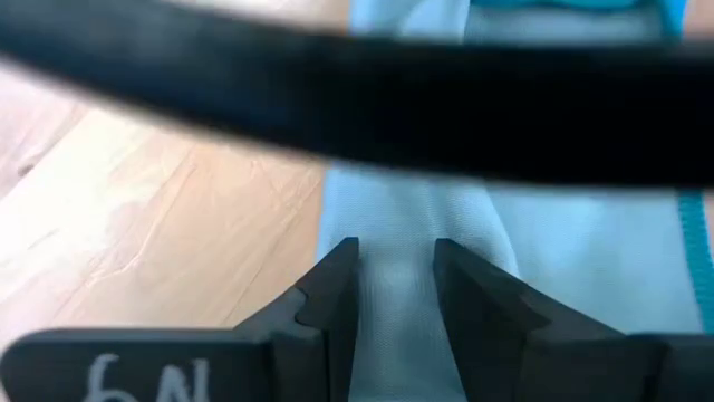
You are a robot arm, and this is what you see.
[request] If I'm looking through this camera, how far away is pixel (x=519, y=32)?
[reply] 0.146 meters.
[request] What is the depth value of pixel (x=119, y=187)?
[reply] 0.128 meters.
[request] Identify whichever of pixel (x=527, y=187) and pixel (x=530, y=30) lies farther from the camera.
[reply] Pixel (x=530, y=30).
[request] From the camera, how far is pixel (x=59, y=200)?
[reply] 0.127 meters.
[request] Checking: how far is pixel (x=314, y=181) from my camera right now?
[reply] 0.127 meters.
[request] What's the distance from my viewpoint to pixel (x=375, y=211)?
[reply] 0.123 meters.
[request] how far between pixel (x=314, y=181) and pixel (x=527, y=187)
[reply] 0.073 meters.
